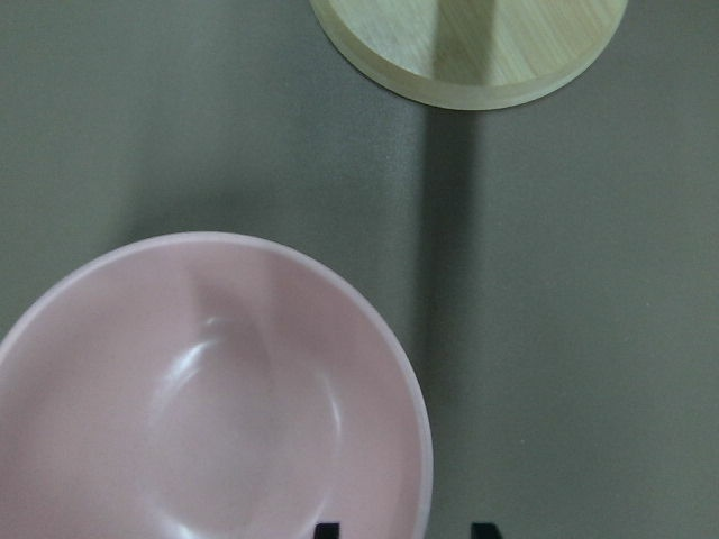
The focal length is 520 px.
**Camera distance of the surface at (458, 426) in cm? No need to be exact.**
Roughly 21 centimetres.

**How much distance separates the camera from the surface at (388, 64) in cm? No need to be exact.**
Roughly 22 centimetres.

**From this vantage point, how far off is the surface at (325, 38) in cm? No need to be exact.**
Roughly 23 centimetres.

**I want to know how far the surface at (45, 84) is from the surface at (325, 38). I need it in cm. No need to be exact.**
Roughly 12 centimetres.

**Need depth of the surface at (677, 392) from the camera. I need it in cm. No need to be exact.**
Roughly 21 centimetres.

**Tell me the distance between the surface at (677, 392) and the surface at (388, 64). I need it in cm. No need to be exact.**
Roughly 18 centimetres.

